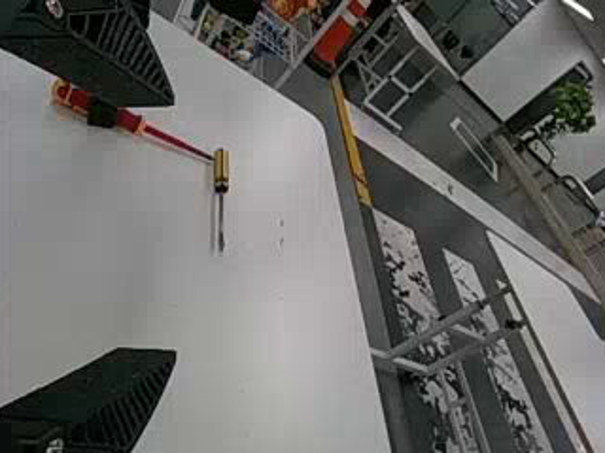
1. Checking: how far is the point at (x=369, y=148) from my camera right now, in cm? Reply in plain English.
The range from the camera to the point at (x=369, y=148) is 316 cm.
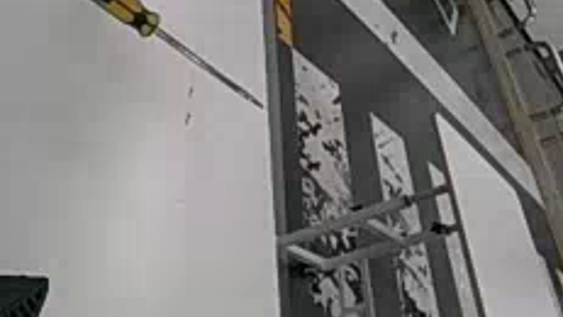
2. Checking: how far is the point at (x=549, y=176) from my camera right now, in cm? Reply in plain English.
The range from the camera to the point at (x=549, y=176) is 609 cm.
